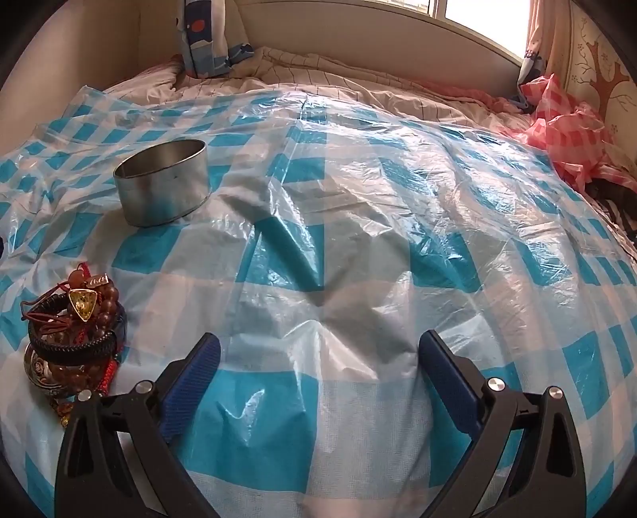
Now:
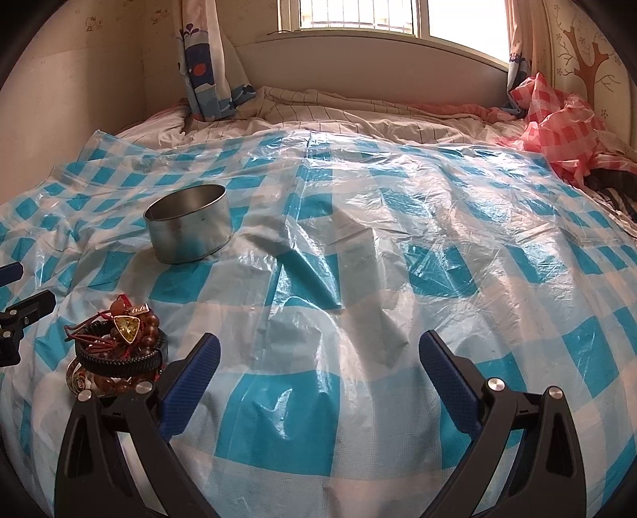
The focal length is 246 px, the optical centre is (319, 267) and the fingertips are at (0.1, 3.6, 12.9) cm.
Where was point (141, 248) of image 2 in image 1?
[109, 208]
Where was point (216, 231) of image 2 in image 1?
[191, 190]
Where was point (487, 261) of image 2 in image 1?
[493, 255]
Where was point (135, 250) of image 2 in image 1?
[104, 210]
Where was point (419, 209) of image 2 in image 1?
[421, 186]
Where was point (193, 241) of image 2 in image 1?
[164, 201]
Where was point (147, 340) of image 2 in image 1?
[103, 318]
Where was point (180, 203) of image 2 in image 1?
[154, 159]
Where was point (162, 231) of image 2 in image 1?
[131, 190]
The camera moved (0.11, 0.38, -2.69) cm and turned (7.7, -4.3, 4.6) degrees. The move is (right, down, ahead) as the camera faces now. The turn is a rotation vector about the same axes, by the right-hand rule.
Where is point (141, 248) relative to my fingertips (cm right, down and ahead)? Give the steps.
Match in image 1: (109, 208)
Lens distortion: too large to triangulate
Depth by eye: about 22.6 cm
Right of the camera: about -20.4 cm
Down from the camera: about -2.2 cm
From the fingertips = (right, down, depth) - fingertips = (-20.4, -2.2, 22.6) - (0.1, 3.6, 12.9) = (-20.5, -5.8, 9.7) cm
Would the fingertips close on that exact spot? no
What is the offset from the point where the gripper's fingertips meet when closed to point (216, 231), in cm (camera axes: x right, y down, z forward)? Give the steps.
Match in image 1: (191, 190)
Lens distortion: too large to triangulate
Depth by eye: about 22.4 cm
Right of the camera: about -10.1 cm
Down from the camera: about -3.5 cm
From the fingertips = (right, down, depth) - fingertips = (-10.1, -3.5, 22.4) - (0.1, 3.6, 12.9) = (-10.2, -7.1, 9.5) cm
Would the fingertips close on that exact spot? no
